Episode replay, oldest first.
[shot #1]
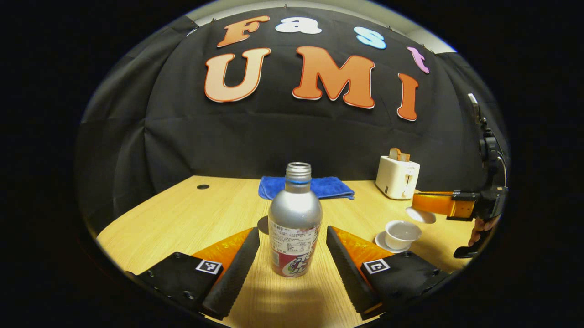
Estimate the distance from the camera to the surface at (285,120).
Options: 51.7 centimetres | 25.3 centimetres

51.7 centimetres

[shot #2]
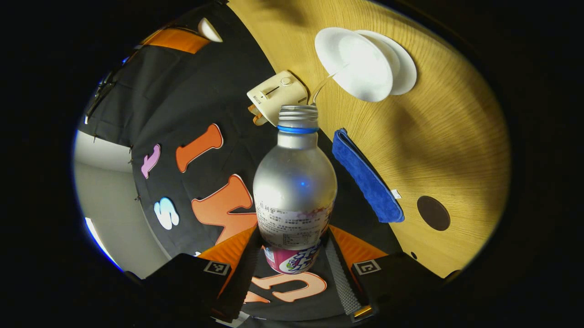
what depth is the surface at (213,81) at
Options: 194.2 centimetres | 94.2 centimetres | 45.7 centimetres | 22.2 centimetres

45.7 centimetres

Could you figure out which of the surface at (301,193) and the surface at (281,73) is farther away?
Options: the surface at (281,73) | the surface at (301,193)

the surface at (281,73)

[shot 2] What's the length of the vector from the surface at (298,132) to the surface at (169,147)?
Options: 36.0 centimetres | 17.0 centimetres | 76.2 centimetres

76.2 centimetres

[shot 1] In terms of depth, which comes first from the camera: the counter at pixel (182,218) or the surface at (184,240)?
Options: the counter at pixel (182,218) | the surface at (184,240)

the surface at (184,240)

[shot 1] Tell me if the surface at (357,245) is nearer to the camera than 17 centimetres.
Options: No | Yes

Yes

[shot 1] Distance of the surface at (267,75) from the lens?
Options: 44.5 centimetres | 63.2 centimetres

44.5 centimetres

